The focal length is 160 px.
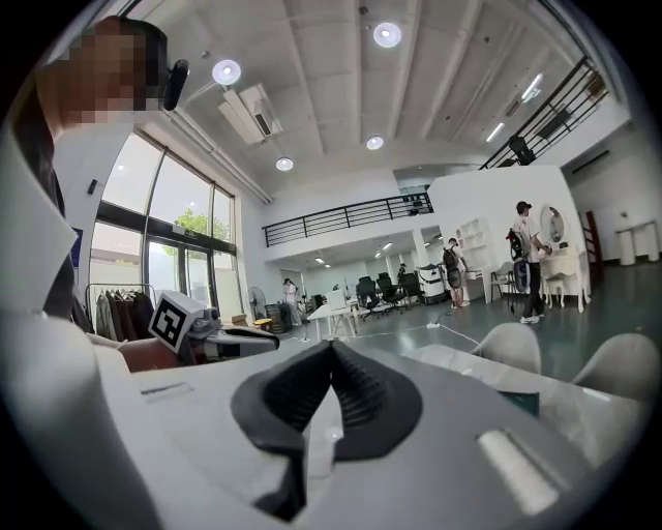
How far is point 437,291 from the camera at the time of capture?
3954 mm

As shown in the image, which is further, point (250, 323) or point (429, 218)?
point (429, 218)

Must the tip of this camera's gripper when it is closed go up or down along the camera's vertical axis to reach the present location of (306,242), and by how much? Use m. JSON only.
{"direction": "up", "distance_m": 0.774}

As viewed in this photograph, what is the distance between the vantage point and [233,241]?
14.161 ft

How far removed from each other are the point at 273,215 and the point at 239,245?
6.591 ft

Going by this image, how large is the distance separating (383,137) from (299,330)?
7933mm

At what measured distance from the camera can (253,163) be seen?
194.09 inches

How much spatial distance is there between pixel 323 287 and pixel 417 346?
5.79 metres

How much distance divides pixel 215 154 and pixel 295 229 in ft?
11.31

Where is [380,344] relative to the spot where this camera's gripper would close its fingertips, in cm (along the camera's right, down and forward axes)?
(84.2, 135.5, 236.6)

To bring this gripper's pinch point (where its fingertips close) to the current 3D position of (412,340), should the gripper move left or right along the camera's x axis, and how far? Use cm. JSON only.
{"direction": "right", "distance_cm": 135.1}

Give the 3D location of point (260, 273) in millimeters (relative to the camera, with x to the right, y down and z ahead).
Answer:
(-2416, 349, 4945)

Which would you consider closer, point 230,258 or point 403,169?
point 230,258

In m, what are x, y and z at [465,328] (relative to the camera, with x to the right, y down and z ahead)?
(2.213, 1.080, 1.993)

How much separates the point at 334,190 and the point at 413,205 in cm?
312.2

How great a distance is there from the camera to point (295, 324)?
4987 millimetres

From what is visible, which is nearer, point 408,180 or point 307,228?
point 307,228

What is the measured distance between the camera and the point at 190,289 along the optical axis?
2.61 m

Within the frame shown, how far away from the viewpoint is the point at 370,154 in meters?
5.49

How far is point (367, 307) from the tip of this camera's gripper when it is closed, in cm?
422.9

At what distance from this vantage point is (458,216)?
3.60 metres

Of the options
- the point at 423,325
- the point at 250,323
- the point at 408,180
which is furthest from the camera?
the point at 408,180

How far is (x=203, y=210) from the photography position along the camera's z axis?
3.29 metres

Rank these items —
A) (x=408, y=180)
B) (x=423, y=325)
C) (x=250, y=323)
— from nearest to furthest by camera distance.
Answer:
1. (x=423, y=325)
2. (x=250, y=323)
3. (x=408, y=180)

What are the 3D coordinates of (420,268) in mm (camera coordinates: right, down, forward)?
(2610, 154, 4243)

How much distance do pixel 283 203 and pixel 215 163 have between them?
2.83 m

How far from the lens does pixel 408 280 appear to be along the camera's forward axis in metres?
4.43
